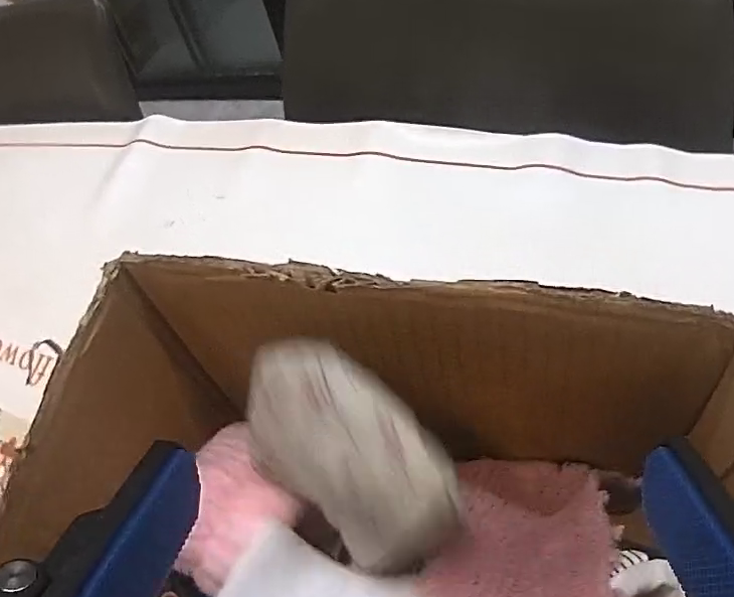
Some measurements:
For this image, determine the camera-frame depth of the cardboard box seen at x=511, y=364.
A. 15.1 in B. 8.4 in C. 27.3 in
B. 8.4 in
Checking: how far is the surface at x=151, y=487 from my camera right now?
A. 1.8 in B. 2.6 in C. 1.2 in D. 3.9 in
D. 3.9 in
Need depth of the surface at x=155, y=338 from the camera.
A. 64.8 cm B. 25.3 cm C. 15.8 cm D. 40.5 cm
B. 25.3 cm
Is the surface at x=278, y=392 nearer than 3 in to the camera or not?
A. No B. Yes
A. No
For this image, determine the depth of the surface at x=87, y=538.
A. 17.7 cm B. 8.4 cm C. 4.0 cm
B. 8.4 cm
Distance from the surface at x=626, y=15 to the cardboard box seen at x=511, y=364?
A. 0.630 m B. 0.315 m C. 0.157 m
B. 0.315 m
